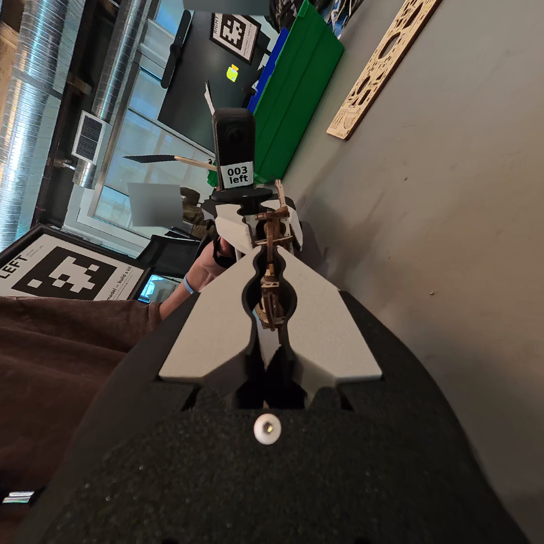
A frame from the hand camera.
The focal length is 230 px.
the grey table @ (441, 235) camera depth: 119 mm
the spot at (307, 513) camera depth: 39 mm
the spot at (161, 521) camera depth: 38 mm
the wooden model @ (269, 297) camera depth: 140 mm
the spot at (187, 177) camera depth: 4656 mm
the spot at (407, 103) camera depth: 191 mm
